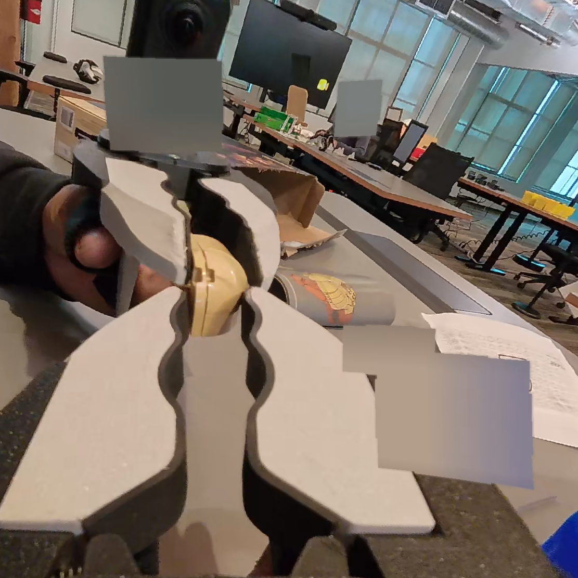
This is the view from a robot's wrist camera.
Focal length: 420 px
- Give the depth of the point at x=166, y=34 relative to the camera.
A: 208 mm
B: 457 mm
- A
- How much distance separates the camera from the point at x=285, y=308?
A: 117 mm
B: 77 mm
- A
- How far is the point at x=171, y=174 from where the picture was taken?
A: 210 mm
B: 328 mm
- A
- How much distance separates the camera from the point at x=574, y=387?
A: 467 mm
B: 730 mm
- A
